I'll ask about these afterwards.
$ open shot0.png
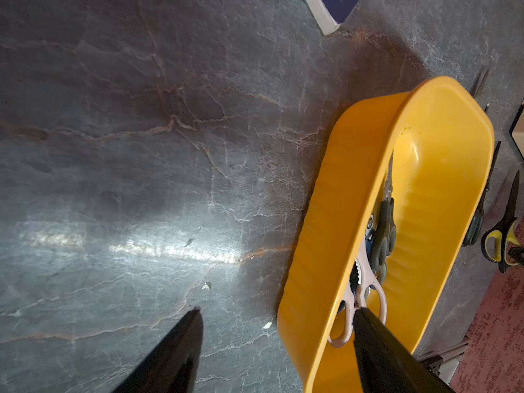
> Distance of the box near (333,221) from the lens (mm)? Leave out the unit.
148
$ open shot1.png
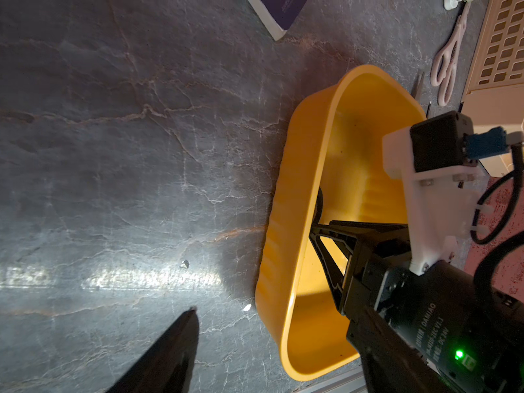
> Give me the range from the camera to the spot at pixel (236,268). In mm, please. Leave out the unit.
204
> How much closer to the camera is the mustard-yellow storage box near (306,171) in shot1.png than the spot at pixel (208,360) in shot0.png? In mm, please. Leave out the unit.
27
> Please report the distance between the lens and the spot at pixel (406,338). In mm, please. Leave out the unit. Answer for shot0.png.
230
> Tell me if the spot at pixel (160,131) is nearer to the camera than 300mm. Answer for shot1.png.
Yes.
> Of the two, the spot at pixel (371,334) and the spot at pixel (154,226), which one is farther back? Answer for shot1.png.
spot at pixel (154,226)
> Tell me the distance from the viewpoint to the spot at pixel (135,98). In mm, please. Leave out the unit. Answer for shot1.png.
146
